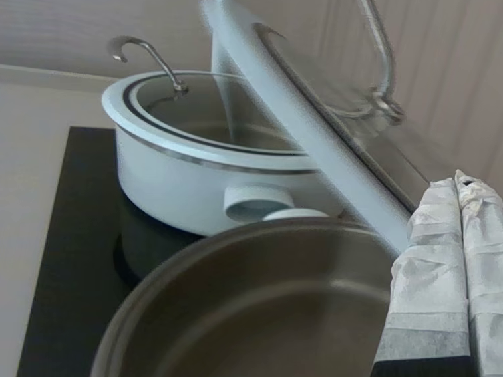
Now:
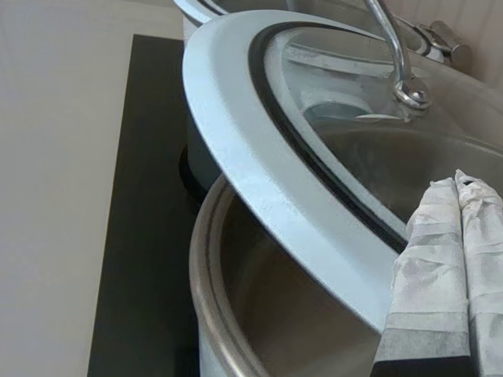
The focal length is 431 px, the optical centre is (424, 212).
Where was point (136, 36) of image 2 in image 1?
[72, 128]
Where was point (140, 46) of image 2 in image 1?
[75, 138]
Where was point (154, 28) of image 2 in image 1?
[89, 118]
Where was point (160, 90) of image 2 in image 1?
[92, 184]
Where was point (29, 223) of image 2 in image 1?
out of view
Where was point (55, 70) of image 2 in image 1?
out of view
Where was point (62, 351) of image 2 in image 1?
out of view
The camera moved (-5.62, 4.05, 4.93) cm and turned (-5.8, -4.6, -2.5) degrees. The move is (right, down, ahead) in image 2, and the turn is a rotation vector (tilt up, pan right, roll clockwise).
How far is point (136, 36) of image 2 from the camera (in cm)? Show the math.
Match in image 1: (72, 128)
Lens distortion: too large to triangulate
Depth by eye ≈ 64.4 cm
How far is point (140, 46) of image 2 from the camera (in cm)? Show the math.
Match in image 1: (75, 138)
Lens distortion: too large to triangulate
Depth by eye ≈ 62.3 cm
